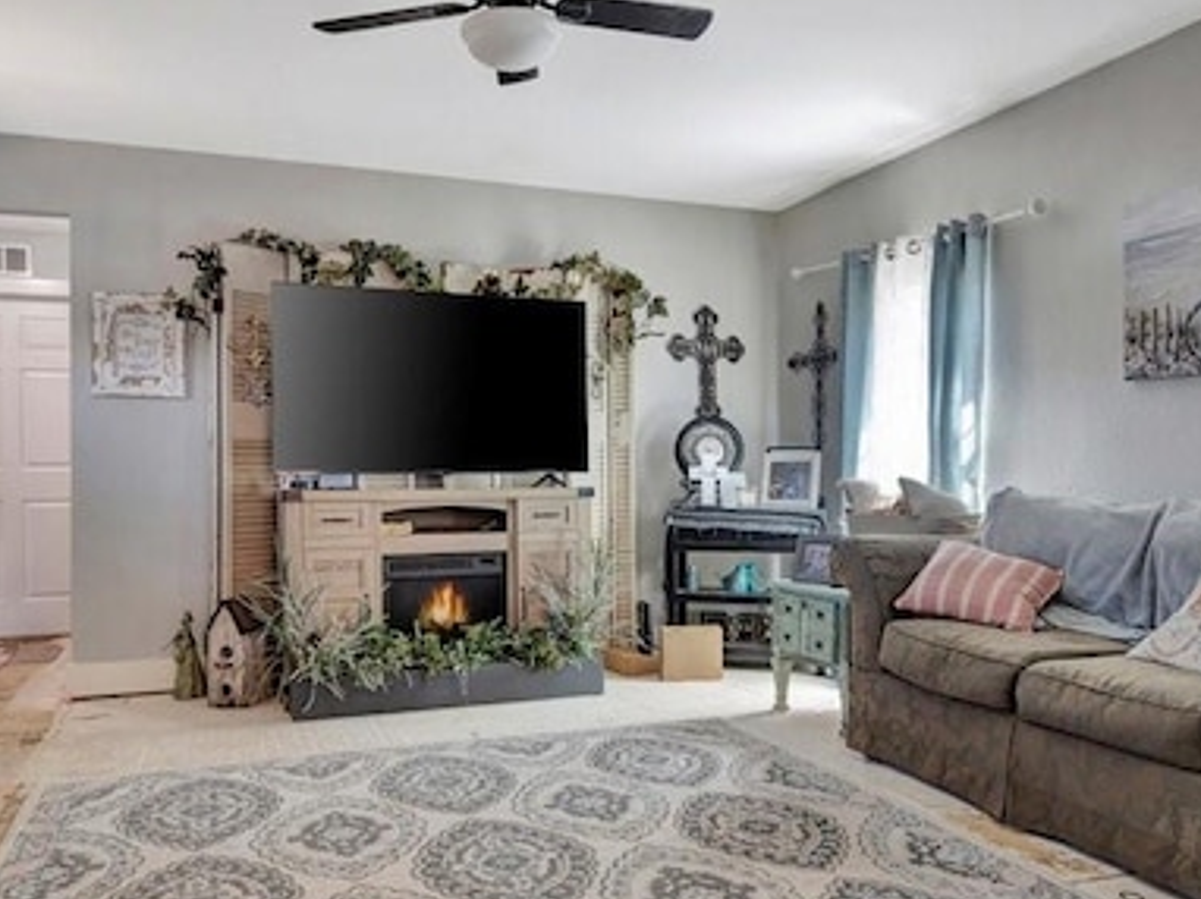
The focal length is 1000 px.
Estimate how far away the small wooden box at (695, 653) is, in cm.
467.6
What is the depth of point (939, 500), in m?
4.020
